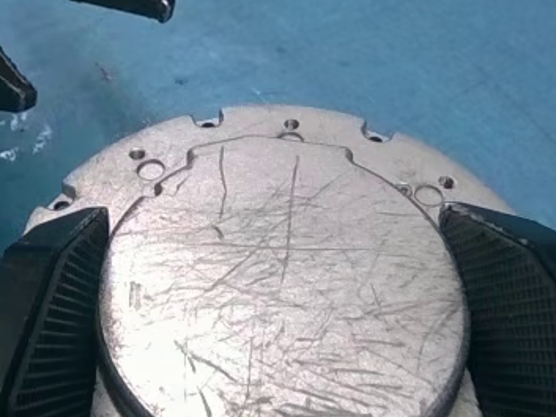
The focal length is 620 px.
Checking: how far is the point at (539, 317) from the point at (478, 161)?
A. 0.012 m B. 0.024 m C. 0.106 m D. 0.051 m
C. 0.106 m
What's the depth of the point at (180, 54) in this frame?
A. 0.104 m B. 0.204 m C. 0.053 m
B. 0.204 m
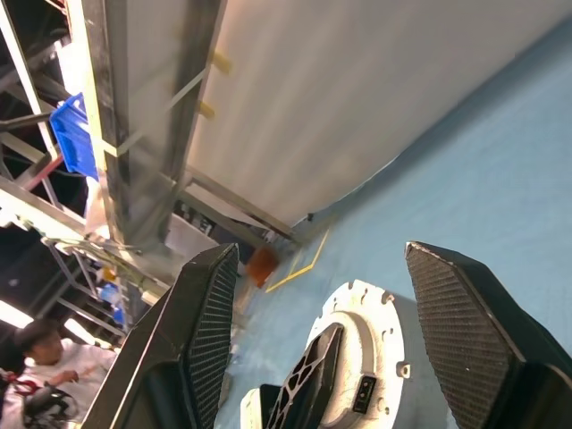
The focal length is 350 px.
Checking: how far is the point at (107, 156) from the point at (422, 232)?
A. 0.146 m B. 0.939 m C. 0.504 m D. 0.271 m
C. 0.504 m
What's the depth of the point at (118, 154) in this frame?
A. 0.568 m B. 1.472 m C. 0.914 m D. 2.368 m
A. 0.568 m
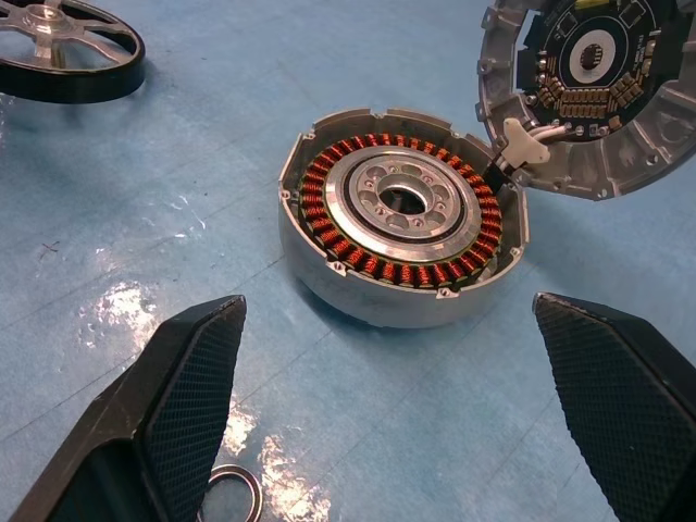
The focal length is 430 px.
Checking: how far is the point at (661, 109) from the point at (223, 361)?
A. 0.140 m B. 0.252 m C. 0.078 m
A. 0.140 m
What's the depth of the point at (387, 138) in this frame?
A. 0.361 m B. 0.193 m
B. 0.193 m
